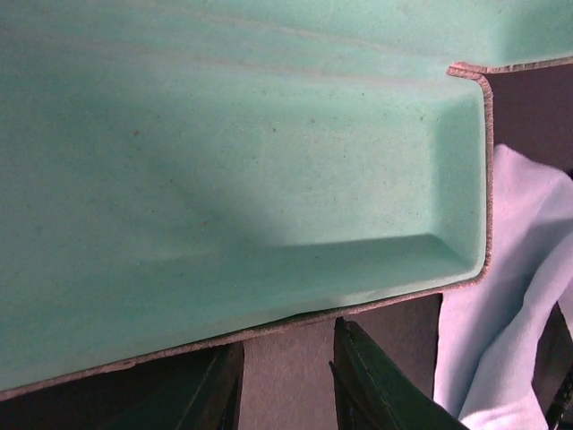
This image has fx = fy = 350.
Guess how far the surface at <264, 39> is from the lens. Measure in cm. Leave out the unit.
8.4
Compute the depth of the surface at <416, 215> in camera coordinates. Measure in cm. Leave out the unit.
12.0
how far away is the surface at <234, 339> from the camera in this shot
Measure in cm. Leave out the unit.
8.0
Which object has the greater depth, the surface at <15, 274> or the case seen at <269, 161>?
case seen at <269, 161>
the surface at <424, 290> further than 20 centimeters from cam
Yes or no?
No.
